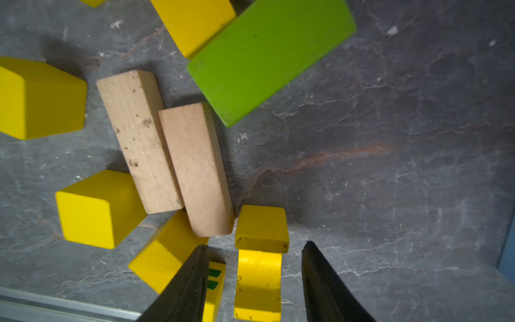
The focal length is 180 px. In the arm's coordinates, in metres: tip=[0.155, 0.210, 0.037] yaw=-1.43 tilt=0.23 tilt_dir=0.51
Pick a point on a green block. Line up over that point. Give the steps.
Green block: at (270, 55)
Where the gripper would land: (254, 256)
Offset right in the picture ≈ 0.006 m
Offset up in the picture ≈ 0.091 m
Picture right, in the arm's axes = (cos(yaw), sin(yaw)) = (cos(-1.43), sin(-1.43)) = (0.140, -0.990)
Picture up, in the arm's axes = (-sin(yaw), cos(yaw)) = (0.990, 0.140)
Move = offset right * picture right + offset up * picture up = 0.006 * (0.140, -0.990) + 0.091 * (0.990, 0.140) = (0.091, 0.007) m
New position = tip + move = (0.155, 0.210) + (0.091, 0.007) = (0.246, 0.217) m
Distance to move = sqrt(0.091^2 + 0.007^2) = 0.091 m
Lined up to begin with (within 0.02 m)? 0.091 >= 0.02, so no
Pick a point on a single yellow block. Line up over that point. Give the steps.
Single yellow block: at (257, 281)
Where the gripper would land: (254, 256)
Offset right in the picture ≈ 0.002 m
Offset up in the picture ≈ -0.030 m
Picture right, in the arm's axes = (cos(yaw), sin(yaw)) = (cos(-1.43), sin(-1.43)) = (0.140, -0.990)
Picture up, in the arm's axes = (-sin(yaw), cos(yaw)) = (0.990, 0.140)
Move = offset right * picture right + offset up * picture up = 0.002 * (0.140, -0.990) + (-0.030) * (0.990, 0.140) = (-0.029, -0.006) m
New position = tip + move = (0.155, 0.210) + (-0.029, -0.006) = (0.126, 0.204) m
Distance to move = sqrt((-0.029)^2 + (-0.006)^2) = 0.030 m
Lined up to begin with (within 0.02 m)? 0.030 >= 0.02, so no
